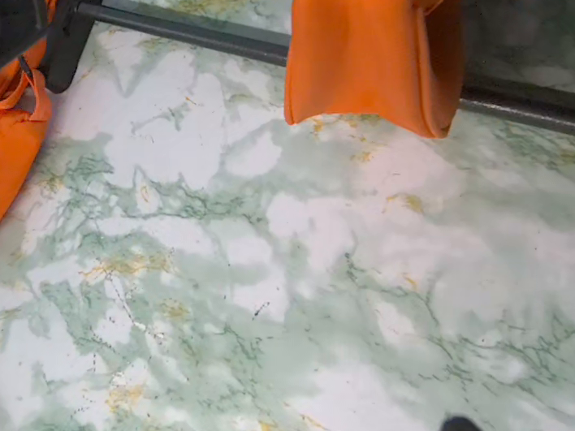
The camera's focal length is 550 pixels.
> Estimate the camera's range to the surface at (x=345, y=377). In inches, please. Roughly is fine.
13 inches from the camera.
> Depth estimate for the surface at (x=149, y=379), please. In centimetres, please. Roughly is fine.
36 centimetres from the camera.
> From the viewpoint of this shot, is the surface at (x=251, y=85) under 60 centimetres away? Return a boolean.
True
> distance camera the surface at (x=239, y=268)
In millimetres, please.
Around 356 millimetres.
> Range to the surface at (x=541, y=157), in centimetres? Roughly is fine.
The surface at (x=541, y=157) sits about 32 centimetres away.
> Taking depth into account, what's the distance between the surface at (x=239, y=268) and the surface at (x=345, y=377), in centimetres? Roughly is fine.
It's about 9 centimetres.
